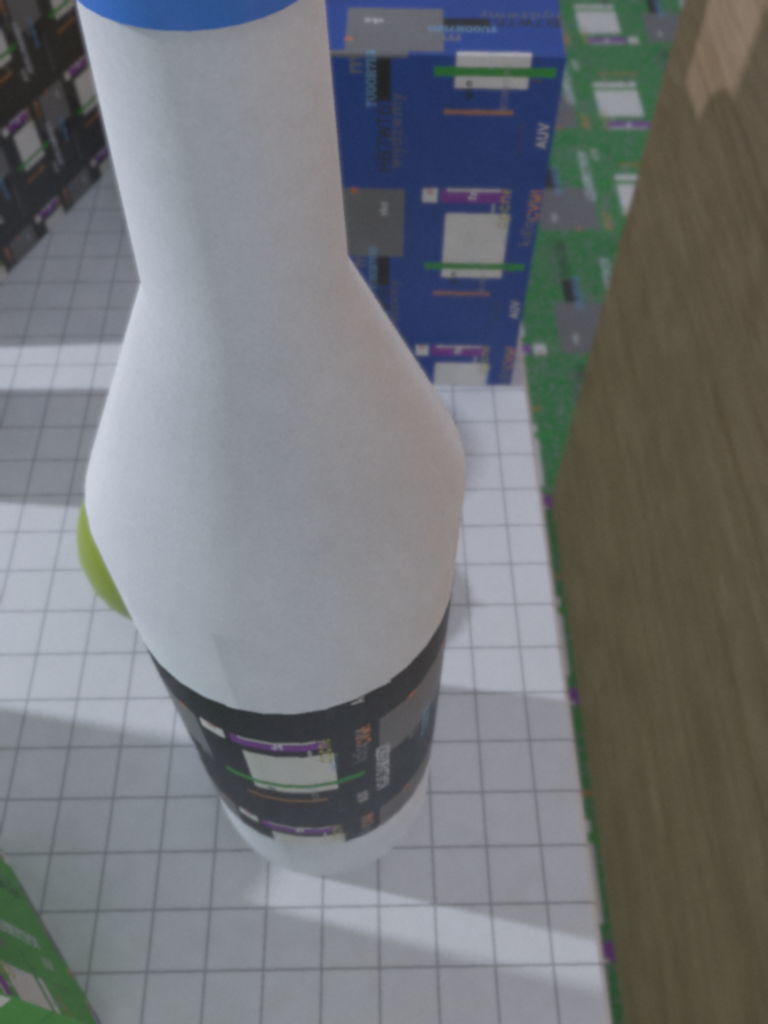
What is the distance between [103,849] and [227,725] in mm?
150

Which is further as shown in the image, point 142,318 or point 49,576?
point 49,576

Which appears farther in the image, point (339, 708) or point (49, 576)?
point (49, 576)

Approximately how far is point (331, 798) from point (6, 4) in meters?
0.383

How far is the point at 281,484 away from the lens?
15.1cm

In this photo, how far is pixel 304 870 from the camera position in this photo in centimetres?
31.8

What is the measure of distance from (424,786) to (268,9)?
10.54 inches

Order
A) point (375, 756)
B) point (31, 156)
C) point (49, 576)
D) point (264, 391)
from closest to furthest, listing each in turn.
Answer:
point (264, 391) → point (375, 756) → point (49, 576) → point (31, 156)

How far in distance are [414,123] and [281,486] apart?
22.4cm

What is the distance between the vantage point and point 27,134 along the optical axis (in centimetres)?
46.3

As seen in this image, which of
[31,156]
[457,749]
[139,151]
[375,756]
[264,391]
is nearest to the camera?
[139,151]

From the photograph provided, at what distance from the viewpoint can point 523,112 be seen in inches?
12.81

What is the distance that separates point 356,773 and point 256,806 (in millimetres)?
41

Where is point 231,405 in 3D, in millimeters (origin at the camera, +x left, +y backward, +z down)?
(23, -142, -16)

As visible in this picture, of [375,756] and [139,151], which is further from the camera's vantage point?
[375,756]

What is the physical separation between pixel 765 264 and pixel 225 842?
0.521 metres

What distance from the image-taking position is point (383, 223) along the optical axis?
1.203ft

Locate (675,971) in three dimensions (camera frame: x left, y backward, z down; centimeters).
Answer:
(-26.3, -84.8, 41.5)

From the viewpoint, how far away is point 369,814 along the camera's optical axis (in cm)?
27.6

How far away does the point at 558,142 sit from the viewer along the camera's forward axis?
1.887m

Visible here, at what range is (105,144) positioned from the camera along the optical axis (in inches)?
20.54

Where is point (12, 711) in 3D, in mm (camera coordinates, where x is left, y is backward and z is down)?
(141, -356, 76)

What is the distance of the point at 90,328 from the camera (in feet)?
1.527
